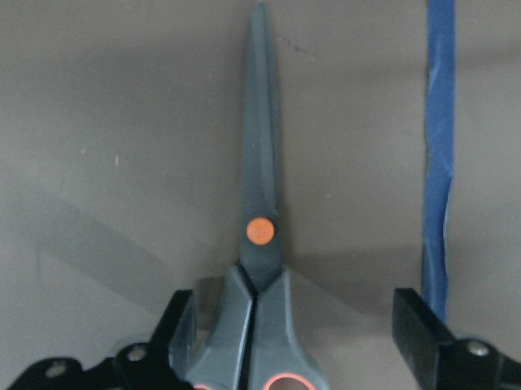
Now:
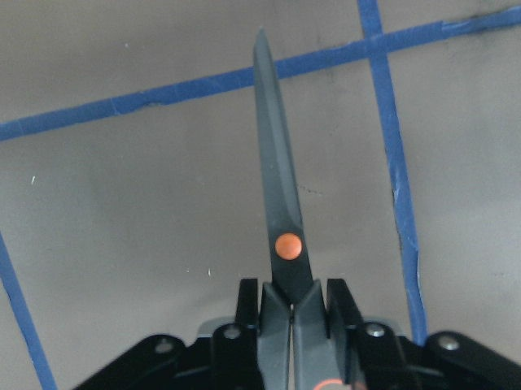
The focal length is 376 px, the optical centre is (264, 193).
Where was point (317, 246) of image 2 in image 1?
[296, 144]
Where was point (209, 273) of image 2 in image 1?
[117, 162]
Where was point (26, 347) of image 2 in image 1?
out of view
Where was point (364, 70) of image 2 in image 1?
out of view
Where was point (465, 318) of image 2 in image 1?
[507, 299]
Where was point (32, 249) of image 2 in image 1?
out of view
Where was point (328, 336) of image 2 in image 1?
moved
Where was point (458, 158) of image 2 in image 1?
out of view
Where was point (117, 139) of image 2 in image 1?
out of view
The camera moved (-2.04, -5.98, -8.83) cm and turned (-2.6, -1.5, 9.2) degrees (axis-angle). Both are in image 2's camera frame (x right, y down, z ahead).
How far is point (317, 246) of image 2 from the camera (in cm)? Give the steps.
Same point in image 1: (296, 144)
Lens distortion: small
With the camera's turn undone = (296, 144) rotated by (2.6, 1.5, -9.2) degrees = (296, 121)
Parallax in y = 121 − 246 = -125 px
Pixels from centre = 121 − 193 = -72 px
Depth = (focal length × move down − pixels from centre × move ahead) / parallax = (376 × (-5.98) − (-72) × (-8.83)) / (-125) = (-2248.48 − 635.76) / (-125) = -2884.24 / (-125) = 23.1 cm
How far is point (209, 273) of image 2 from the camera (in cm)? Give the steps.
Same point in image 1: (117, 162)
Lens distortion: small
With the camera's turn undone = (117, 162) rotated by (2.6, 1.5, -9.2) degrees = (123, 168)
Parallax in y = 168 − 273 = -105 px
Pixels from centre = 168 − 193 = -25 px
Depth = (focal length × move down − pixels from centre × move ahead) / parallax = (376 × (-5.98) − (-25) × (-8.83)) / (-105) = (-2248.48 − 220.75) / (-105) = -2469.23 / (-105) = 23.5 cm
